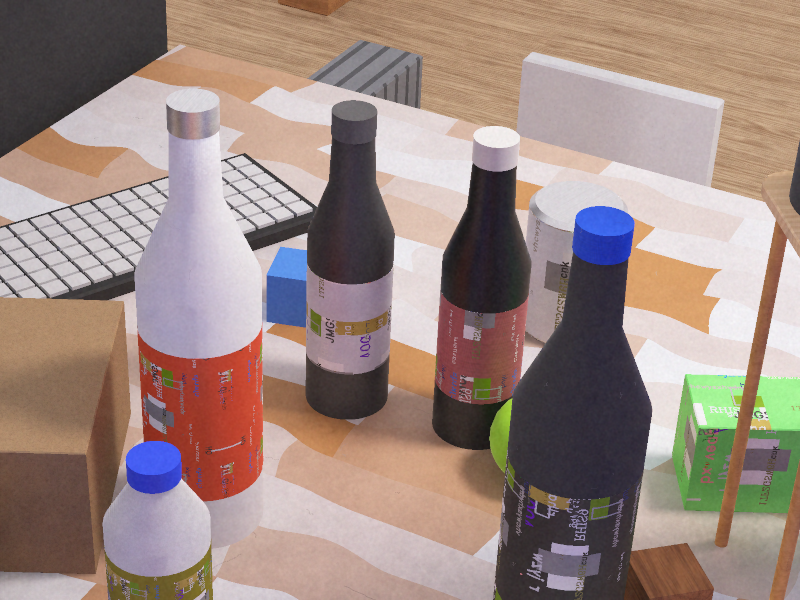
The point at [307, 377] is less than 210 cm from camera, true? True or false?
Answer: True
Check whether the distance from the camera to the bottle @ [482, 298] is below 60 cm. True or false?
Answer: False
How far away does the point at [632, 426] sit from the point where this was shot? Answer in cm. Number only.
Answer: 87.7
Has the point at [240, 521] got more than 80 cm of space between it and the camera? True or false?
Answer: True
